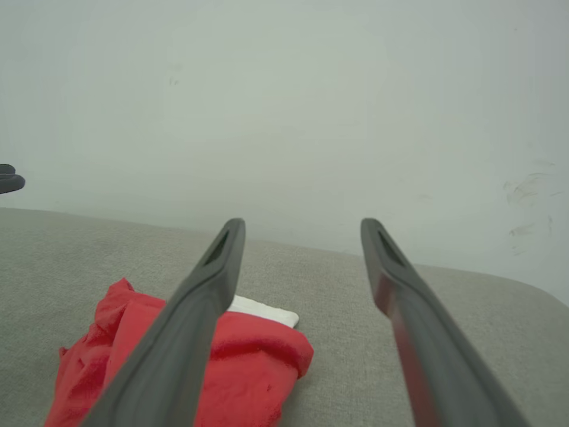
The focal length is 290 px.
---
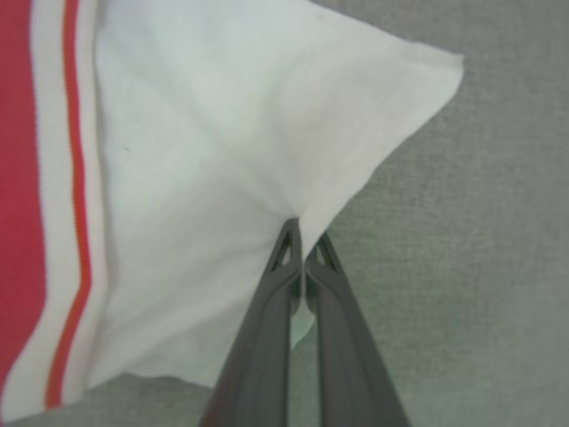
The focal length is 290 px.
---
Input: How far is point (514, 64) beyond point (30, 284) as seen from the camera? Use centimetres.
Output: Around 4 centimeters, I think.
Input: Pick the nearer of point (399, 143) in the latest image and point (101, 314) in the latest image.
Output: The nearer one is point (101, 314) in the latest image.
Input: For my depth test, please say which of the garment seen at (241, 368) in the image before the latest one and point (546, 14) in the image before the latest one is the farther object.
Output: Point (546, 14) in the image before the latest one.
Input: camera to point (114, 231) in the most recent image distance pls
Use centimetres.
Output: The camera is 9 centimeters from point (114, 231) in the most recent image.
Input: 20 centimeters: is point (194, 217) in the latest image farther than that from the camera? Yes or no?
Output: No.
